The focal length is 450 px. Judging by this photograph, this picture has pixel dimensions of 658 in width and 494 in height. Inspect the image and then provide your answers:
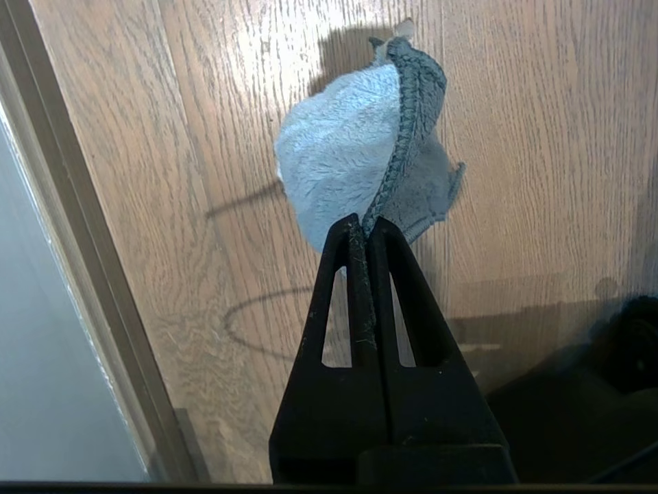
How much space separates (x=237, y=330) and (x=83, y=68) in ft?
1.106

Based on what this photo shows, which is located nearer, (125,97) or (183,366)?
(125,97)

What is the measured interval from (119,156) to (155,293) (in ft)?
0.562

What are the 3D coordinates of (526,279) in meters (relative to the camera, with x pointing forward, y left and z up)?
(0.533, -0.236, -0.039)

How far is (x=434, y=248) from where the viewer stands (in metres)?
0.519

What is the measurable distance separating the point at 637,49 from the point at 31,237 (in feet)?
1.981

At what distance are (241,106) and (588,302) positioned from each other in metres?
0.465

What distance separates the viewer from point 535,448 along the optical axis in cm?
43.4

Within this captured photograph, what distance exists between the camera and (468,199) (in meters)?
0.494

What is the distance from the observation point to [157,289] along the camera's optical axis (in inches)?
21.69

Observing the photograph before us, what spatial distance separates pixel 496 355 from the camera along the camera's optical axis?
22.75 inches

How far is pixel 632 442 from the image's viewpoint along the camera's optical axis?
344 millimetres

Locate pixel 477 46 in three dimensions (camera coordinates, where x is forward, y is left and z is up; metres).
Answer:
(0.430, -0.142, 0.192)

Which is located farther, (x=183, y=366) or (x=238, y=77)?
(x=183, y=366)

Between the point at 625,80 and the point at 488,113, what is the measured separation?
0.133 metres

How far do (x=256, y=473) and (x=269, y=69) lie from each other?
1.917ft

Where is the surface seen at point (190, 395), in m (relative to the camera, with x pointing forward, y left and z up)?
(0.623, 0.194, -0.209)

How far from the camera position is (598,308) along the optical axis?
1.792ft

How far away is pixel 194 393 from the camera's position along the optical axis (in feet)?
2.040

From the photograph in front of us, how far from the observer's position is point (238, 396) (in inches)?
24.42
